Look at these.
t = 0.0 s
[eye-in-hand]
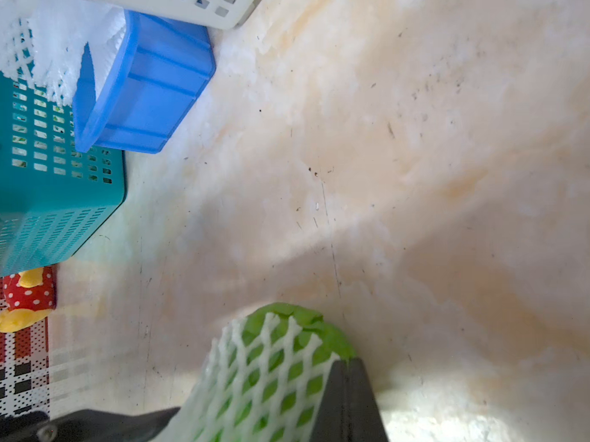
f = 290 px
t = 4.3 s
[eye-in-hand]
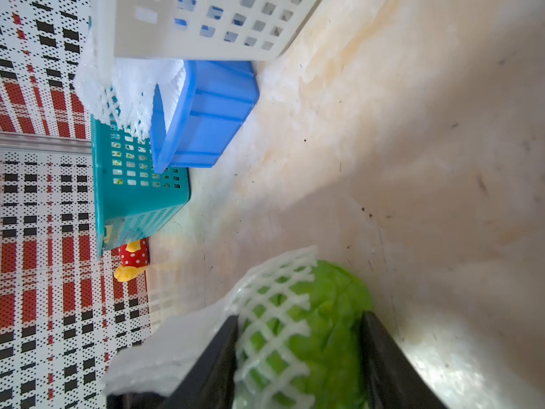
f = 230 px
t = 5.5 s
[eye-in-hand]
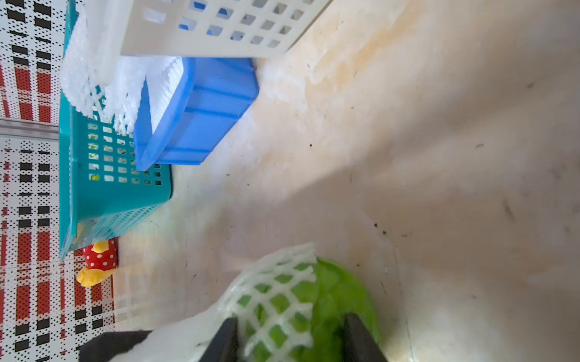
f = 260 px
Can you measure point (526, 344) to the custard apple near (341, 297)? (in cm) Roughly 6.4 cm.
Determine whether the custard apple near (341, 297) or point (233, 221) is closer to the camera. Pretty sure it's the custard apple near (341, 297).
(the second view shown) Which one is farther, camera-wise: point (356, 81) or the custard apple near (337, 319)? It's point (356, 81).
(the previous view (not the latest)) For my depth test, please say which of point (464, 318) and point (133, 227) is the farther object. That's point (133, 227).
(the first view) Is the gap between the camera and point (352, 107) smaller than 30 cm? Yes
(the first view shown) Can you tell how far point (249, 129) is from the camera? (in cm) About 20.8 cm.
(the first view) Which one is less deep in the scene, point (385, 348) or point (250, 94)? Point (385, 348), by the look of it.
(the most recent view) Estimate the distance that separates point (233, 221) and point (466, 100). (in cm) About 18.6 cm.
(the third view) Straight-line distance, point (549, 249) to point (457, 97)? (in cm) About 6.0 cm apart.
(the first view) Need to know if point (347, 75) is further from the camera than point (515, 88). Yes
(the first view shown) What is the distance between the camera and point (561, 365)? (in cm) Approximately 8.3 cm.
